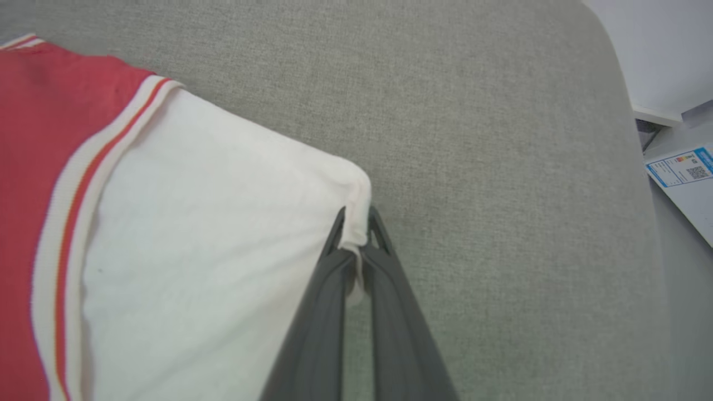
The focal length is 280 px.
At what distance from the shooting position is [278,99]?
152mm

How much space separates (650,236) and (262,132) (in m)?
0.259

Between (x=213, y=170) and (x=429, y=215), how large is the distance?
115 millimetres

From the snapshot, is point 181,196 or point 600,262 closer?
point 181,196

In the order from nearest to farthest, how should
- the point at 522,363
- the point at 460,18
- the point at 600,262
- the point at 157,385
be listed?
the point at 157,385 < the point at 522,363 < the point at 600,262 < the point at 460,18

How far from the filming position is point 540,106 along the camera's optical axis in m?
0.184

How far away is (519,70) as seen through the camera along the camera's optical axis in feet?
0.622

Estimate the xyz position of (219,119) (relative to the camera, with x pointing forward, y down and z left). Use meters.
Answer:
(0.141, -0.041, 0.071)

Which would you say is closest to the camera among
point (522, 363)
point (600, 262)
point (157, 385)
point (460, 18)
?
point (157, 385)

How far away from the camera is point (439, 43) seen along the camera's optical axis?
0.602 feet

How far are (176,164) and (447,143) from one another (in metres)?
0.148

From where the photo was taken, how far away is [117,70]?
0.138 meters

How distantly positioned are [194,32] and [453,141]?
0.548 feet

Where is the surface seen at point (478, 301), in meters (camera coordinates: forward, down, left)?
(0.142, 0.055, -0.065)

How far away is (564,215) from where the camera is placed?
0.165m

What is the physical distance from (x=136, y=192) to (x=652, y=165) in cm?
92.9

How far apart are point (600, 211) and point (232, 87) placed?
238 millimetres

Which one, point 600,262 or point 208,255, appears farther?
point 600,262

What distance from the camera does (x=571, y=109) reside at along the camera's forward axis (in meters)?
0.189

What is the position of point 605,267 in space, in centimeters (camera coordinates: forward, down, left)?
(16.1, 4.3, -15.4)

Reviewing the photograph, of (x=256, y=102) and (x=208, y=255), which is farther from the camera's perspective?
(x=256, y=102)

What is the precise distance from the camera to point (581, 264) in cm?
15.9

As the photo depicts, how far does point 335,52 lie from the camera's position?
0.167 metres
